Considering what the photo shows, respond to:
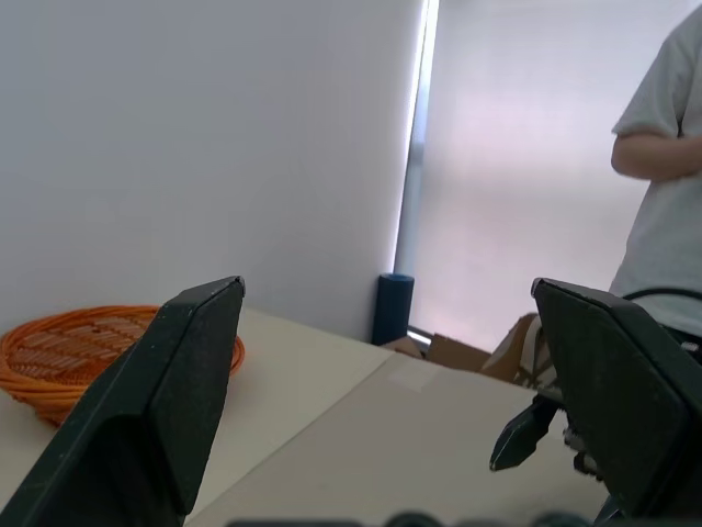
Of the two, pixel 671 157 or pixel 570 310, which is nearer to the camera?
pixel 570 310

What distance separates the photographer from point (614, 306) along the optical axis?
7.6 cm

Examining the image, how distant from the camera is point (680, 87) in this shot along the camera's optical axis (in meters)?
0.840

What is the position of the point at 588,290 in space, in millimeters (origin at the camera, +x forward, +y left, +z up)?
(88, -48, -5)

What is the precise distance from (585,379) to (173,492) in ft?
0.243

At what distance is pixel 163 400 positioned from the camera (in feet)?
0.205

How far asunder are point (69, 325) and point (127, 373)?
0.637 metres

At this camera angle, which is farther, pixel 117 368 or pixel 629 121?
pixel 629 121

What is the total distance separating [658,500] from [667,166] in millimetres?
1002

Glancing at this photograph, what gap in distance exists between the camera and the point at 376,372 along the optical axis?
0.711 meters

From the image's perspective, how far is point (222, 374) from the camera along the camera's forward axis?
0.286 feet

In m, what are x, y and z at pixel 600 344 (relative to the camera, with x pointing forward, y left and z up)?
(0.076, -0.044, -0.014)

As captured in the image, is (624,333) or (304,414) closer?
(624,333)

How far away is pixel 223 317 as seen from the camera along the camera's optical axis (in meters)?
0.088

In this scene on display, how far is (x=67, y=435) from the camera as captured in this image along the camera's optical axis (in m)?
0.057

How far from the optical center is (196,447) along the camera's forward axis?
0.074 meters

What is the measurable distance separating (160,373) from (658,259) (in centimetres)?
103.5

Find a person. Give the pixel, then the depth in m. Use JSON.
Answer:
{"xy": [664, 187], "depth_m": 0.874}
